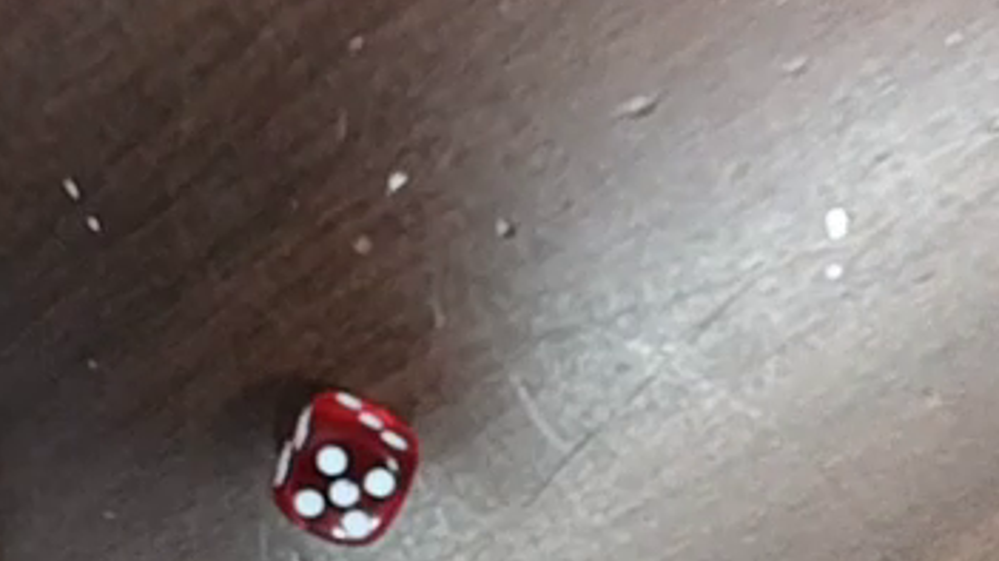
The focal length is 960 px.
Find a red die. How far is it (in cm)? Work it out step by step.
Position in the image: (345, 465)
Endpoints: (313, 533), (377, 406)
Apparent size = √((377 − 313)² + (533 − 406)²) = 142 px
True size ≈ 2.0 cm
Distance from the camera = focal length × true size / apparent size = 960 × 2.0 / 142 = 13.5 cm
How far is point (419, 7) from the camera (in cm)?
12.3
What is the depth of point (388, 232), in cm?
13.1
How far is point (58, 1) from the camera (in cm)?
12.2
